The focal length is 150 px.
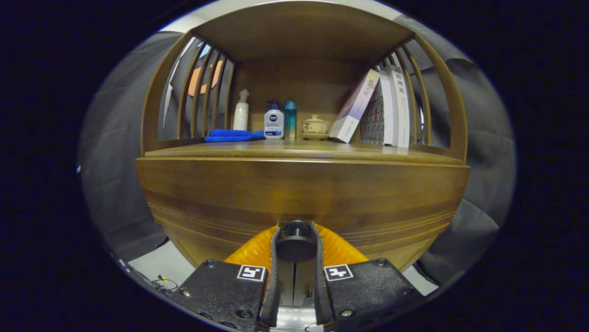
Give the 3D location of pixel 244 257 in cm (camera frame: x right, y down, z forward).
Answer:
(-3.7, 7.0, 7.8)

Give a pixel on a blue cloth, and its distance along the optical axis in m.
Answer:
[232, 135], 0.339 m

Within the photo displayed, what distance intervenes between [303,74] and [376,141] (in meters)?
0.356

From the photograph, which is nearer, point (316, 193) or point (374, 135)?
point (316, 193)

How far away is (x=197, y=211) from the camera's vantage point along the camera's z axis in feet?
0.479

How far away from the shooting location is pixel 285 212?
0.138 meters

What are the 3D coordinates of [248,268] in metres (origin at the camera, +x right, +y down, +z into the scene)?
(-0.028, 0.065, 0.061)

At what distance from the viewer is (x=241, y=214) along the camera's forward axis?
0.142 m

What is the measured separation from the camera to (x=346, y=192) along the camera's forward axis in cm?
13.0

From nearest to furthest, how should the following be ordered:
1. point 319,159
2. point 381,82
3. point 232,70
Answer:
point 319,159 < point 381,82 < point 232,70

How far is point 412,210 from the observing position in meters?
0.134

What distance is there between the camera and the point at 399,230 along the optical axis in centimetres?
14.1

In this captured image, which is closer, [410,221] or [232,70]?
[410,221]

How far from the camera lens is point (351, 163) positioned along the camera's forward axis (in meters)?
0.123

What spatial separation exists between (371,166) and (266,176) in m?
0.095

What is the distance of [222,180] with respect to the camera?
0.435ft

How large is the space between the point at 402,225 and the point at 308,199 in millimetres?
133

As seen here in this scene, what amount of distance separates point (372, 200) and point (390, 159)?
0.164 feet
